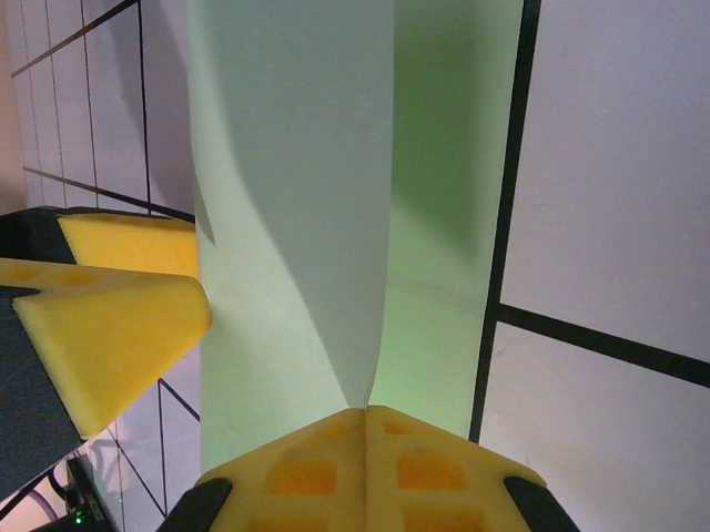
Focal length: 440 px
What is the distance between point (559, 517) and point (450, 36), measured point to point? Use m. I get 0.089 meters.
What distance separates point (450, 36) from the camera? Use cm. Approximately 9.2 centimeters.
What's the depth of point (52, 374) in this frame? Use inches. Around 3.6 inches.
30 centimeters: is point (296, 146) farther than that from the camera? no
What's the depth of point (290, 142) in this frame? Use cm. Maybe 12.6 centimeters.
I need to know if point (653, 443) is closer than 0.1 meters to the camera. yes
